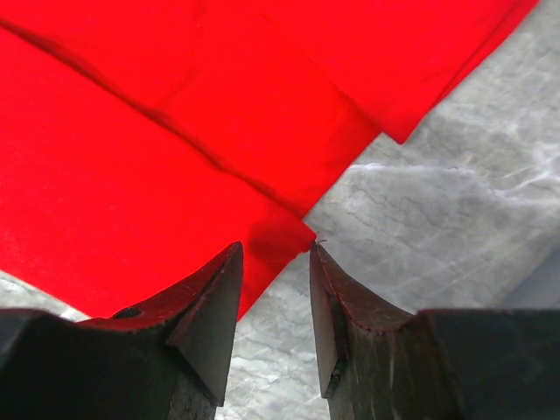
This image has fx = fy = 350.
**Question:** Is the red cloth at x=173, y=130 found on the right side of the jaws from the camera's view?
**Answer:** no

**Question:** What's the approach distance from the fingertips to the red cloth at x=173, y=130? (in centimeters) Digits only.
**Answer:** 3.6

